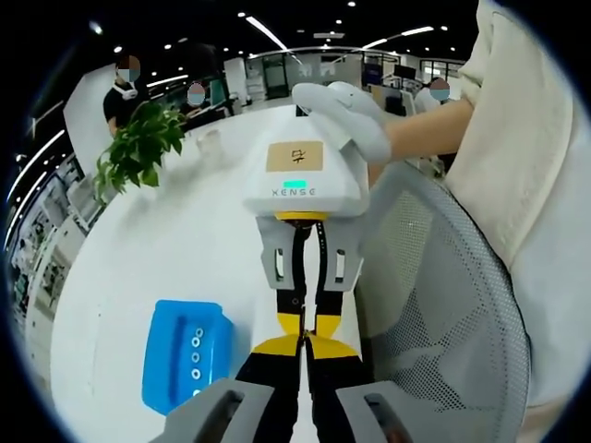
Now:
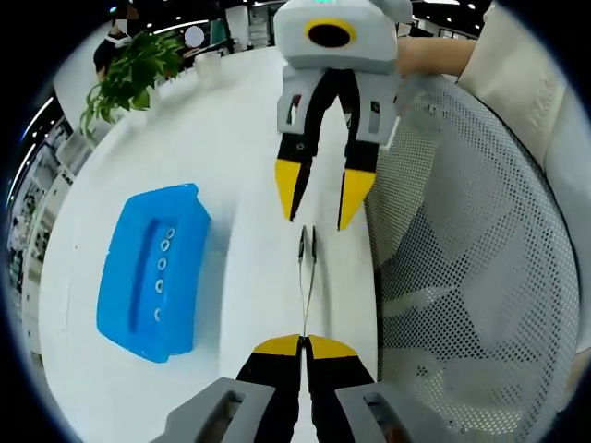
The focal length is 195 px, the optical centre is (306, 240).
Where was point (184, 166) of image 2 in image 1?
[200, 265]
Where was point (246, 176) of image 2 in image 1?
[258, 284]
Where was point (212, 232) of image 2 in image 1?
[236, 334]
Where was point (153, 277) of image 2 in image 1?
[188, 366]
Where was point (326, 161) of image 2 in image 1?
hidden
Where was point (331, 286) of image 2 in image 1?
hidden
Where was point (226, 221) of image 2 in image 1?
[246, 325]
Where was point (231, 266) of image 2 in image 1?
hidden
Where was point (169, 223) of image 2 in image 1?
[197, 324]
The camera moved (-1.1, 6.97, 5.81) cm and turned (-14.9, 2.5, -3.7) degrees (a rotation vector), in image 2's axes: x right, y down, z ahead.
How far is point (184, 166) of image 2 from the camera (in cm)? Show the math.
In image 1: (200, 265)
Lens distortion: too large to triangulate
Estimated depth ≈ 25.4 cm
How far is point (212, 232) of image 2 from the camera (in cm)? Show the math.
In image 1: (236, 334)
Lens distortion: too large to triangulate
Estimated depth ≈ 20.0 cm
